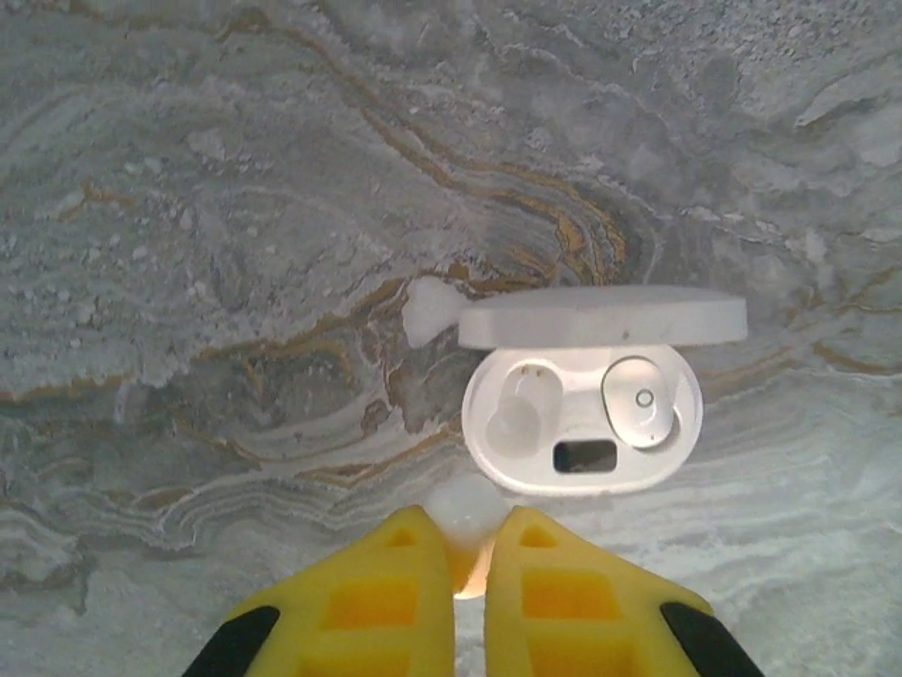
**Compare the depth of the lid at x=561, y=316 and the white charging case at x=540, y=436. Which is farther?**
white charging case

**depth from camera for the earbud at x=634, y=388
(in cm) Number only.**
13.5

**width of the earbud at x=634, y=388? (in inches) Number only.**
0.6

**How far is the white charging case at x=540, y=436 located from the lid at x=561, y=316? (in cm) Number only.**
4.5

